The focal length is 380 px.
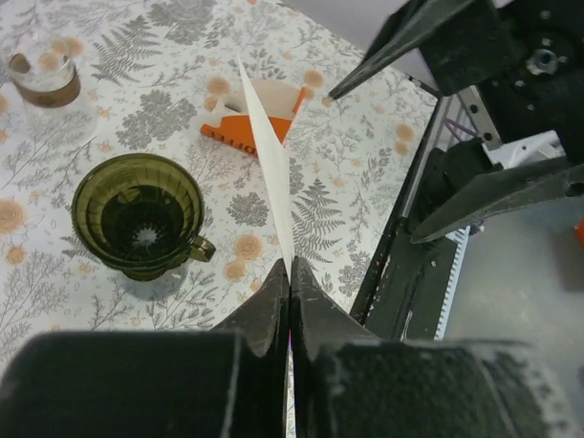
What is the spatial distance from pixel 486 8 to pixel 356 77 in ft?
0.247

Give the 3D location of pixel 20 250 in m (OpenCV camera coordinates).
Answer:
(-0.340, 0.039, 0.468)

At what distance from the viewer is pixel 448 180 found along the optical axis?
61.3cm

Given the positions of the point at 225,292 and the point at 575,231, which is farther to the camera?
the point at 575,231

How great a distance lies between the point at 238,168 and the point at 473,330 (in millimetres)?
457

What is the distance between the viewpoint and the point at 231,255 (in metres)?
0.538

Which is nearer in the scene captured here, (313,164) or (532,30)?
(532,30)

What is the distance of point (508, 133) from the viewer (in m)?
0.227

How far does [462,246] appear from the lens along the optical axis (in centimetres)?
65.2

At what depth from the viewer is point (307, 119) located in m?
0.667

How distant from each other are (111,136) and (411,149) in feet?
1.701

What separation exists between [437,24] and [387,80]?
2.069 ft

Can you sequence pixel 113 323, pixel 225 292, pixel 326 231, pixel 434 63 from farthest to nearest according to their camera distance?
pixel 326 231 > pixel 225 292 > pixel 113 323 > pixel 434 63

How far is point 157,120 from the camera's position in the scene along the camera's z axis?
58.5 cm

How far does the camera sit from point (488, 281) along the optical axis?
642 mm

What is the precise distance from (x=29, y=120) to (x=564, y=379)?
2.976ft

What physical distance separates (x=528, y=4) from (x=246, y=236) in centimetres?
43.5

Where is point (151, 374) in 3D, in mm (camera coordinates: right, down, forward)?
(-12, 13, 31)

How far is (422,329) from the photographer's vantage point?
0.571 metres

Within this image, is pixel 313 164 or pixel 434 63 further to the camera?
pixel 313 164

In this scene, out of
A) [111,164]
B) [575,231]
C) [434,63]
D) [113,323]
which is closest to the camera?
[434,63]

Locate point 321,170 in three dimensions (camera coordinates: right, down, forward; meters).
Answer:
(0.050, -0.082, 0.634)

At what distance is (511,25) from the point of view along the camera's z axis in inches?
7.61
